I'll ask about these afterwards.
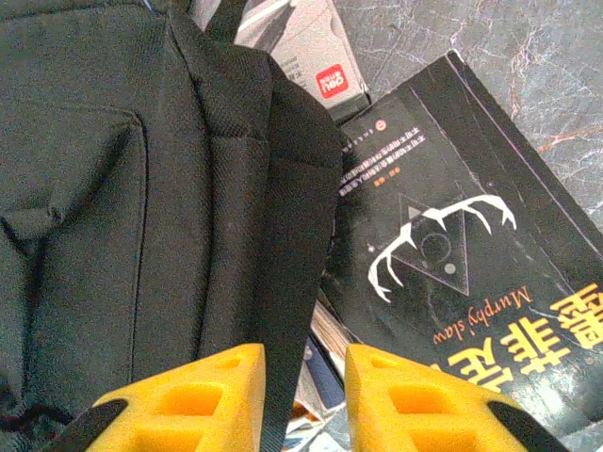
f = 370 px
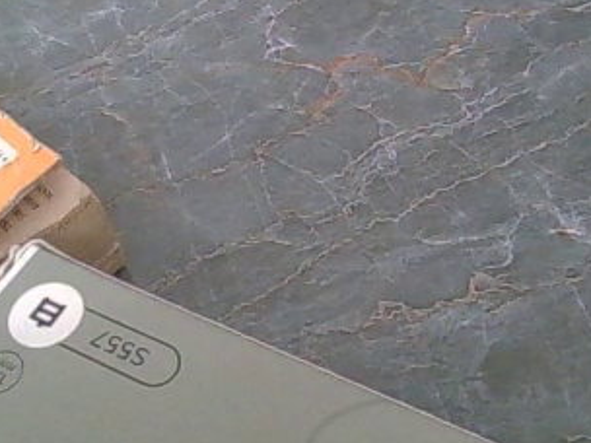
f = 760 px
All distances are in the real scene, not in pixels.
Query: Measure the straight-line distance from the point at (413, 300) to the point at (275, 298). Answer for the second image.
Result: roughly 3.3 cm
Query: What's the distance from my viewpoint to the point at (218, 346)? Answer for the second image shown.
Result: 13.7 cm.
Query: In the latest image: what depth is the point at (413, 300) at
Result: I'd estimate 18.1 cm.
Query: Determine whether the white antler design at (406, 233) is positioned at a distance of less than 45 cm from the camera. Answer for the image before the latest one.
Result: yep
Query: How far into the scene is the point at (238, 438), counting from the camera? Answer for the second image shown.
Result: The depth is 12.7 cm.
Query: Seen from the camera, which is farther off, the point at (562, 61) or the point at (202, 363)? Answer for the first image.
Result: The point at (562, 61) sits farther back.
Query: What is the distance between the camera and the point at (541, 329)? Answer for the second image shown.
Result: Estimated at 17.5 cm.
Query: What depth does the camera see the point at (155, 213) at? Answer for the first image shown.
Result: 14.0 cm.
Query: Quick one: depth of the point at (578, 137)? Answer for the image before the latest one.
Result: Close to 20.5 cm.
